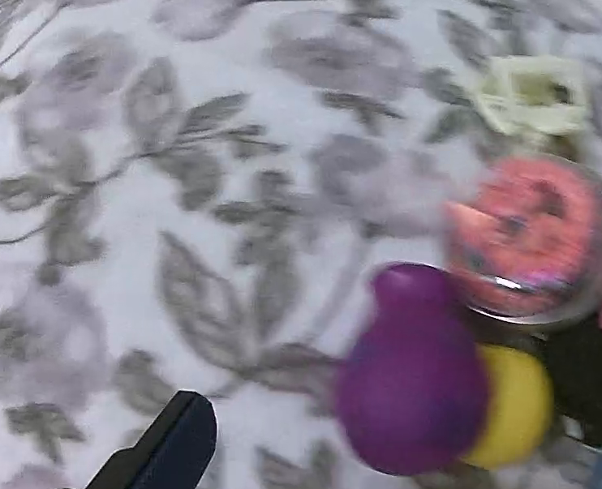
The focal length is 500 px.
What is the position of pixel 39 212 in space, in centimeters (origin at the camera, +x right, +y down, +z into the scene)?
(-11.8, -1.4, 20.0)

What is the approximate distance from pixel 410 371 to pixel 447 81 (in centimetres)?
16.2

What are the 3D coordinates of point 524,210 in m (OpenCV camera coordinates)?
(0.083, -0.013, 0.173)

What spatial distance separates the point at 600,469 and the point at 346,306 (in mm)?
135

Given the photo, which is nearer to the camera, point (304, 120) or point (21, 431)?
point (21, 431)

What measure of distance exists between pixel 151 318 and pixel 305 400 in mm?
67

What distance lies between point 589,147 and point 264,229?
177 mm

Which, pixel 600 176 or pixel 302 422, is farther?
pixel 600 176

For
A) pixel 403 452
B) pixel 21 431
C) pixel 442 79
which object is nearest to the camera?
pixel 403 452

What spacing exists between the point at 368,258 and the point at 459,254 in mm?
38

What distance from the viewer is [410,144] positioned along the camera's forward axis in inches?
8.77

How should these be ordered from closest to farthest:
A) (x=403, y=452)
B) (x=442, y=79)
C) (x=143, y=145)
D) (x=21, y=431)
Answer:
(x=403, y=452), (x=21, y=431), (x=143, y=145), (x=442, y=79)

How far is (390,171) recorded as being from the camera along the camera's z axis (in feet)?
0.714

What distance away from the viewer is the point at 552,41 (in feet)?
0.843

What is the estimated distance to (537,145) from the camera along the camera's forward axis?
0.218 m

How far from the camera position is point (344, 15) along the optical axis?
0.247 m

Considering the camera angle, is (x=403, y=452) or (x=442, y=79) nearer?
(x=403, y=452)

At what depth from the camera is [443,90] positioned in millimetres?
235

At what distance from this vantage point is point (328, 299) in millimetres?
196

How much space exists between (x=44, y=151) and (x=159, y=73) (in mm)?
66

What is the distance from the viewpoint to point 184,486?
95mm

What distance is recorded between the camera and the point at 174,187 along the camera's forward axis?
20.8 cm

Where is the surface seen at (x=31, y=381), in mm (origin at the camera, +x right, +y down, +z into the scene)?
(-113, 53, 176)
